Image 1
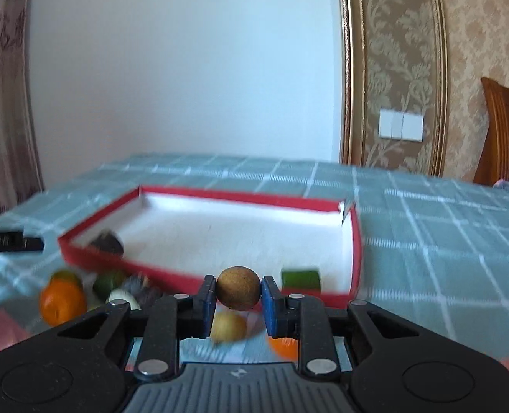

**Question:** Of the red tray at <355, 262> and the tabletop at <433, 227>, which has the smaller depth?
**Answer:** the red tray

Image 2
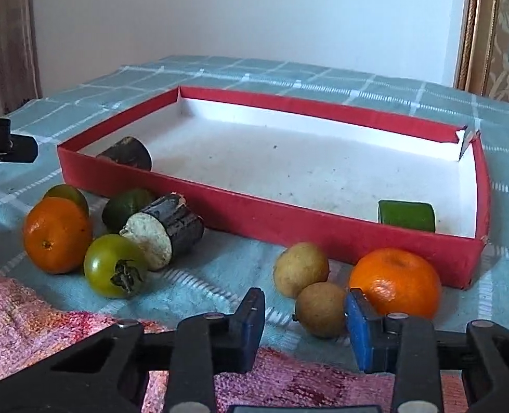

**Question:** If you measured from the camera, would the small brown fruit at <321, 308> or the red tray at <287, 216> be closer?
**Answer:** the small brown fruit

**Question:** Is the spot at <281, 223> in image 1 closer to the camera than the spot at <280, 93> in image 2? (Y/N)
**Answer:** Y

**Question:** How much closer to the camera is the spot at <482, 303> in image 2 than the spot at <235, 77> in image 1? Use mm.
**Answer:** 703 mm

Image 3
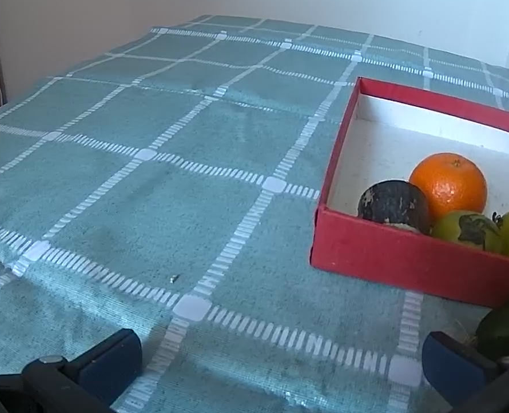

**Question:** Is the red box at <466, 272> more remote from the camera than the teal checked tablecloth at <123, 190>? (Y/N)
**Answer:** N

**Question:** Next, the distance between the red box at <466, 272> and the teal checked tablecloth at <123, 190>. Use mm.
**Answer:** 187 mm

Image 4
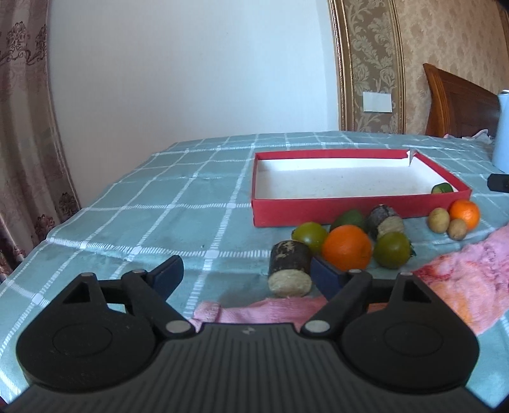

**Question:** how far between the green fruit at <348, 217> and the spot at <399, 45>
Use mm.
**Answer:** 1134 mm

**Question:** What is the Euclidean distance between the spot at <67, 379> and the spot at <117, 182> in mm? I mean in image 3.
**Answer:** 175 mm

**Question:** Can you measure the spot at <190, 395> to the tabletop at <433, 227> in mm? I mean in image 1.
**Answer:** 431 mm

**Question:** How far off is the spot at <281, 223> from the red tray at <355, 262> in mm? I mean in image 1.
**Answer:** 139 mm

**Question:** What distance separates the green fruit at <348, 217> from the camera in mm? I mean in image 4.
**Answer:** 218 mm

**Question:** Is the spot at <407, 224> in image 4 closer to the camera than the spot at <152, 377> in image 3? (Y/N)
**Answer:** N

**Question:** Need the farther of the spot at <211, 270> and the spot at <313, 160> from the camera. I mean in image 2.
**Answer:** the spot at <313, 160>

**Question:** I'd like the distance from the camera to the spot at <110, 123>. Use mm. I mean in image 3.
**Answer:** 313 mm

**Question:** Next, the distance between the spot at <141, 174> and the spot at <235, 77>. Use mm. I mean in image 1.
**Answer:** 486 mm

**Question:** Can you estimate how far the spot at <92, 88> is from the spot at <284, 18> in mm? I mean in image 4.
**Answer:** 841 mm

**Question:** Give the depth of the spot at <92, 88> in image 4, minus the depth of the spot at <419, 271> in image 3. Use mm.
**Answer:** 570 mm

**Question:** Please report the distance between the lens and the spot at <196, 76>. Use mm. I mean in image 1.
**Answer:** 884 mm

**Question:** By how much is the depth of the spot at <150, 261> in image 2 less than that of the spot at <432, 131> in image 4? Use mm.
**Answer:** 755 mm

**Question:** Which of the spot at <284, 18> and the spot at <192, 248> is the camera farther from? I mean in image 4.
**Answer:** the spot at <284, 18>

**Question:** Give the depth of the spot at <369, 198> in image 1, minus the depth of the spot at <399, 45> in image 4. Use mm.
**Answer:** -294 mm

